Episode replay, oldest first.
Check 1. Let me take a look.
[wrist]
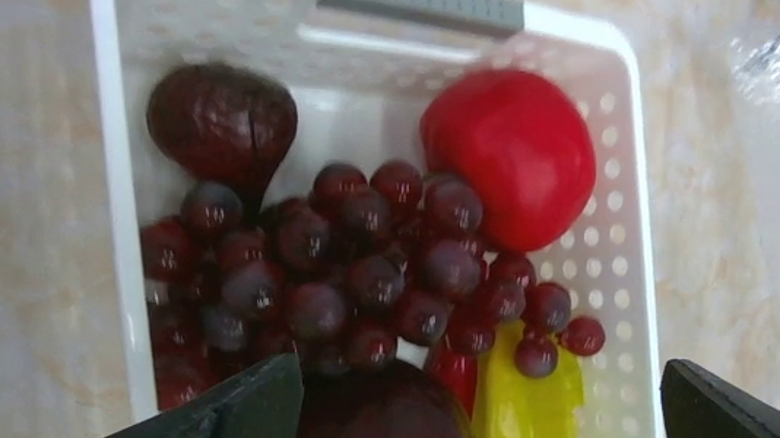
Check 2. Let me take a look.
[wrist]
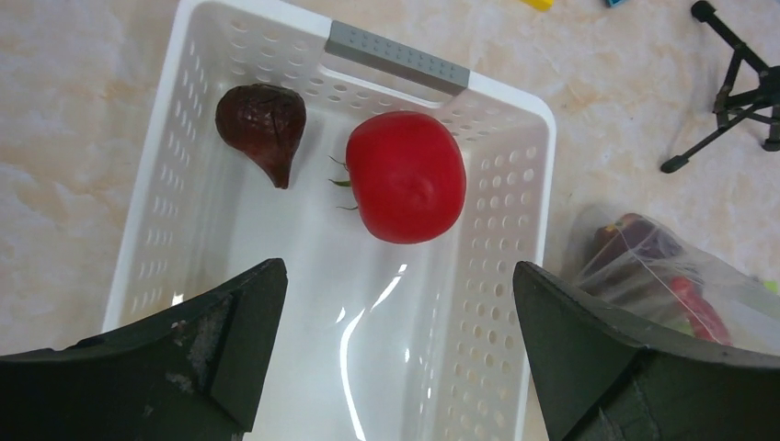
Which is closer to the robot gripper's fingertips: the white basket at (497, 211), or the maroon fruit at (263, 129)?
the maroon fruit
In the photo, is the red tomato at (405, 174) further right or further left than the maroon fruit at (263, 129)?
right
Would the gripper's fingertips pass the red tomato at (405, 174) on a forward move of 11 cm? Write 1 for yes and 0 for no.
1
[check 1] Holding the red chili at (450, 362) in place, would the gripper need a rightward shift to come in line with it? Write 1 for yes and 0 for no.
0
